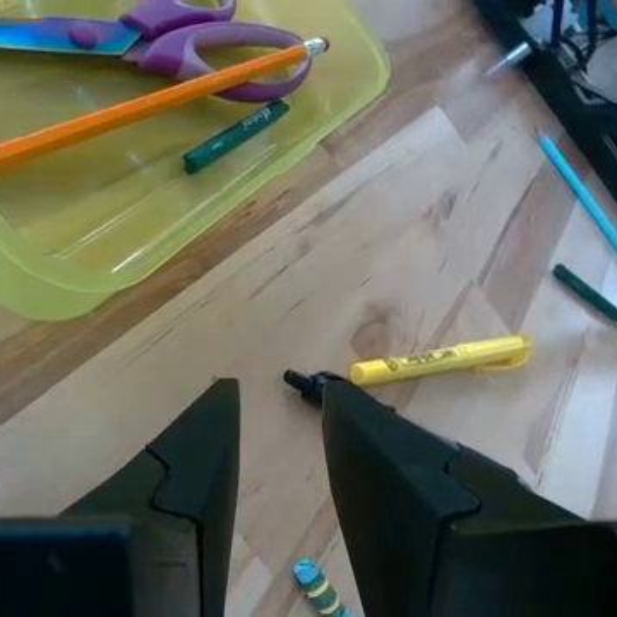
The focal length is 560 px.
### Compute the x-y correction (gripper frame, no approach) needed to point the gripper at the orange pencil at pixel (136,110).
Go 4.5 cm left and 5.6 cm up.

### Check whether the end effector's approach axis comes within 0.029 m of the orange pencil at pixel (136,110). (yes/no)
No

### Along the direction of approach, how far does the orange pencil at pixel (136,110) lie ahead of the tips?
Around 10.4 cm forward.

